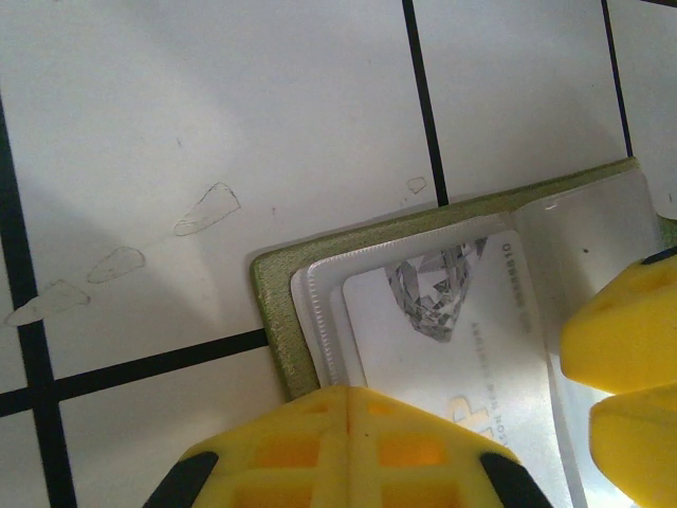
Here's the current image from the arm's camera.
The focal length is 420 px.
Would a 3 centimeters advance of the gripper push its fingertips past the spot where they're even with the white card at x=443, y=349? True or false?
True

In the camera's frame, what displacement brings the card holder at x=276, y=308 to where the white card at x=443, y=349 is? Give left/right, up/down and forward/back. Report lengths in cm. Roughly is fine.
4 centimeters to the right / 1 centimeter down / 1 centimeter forward

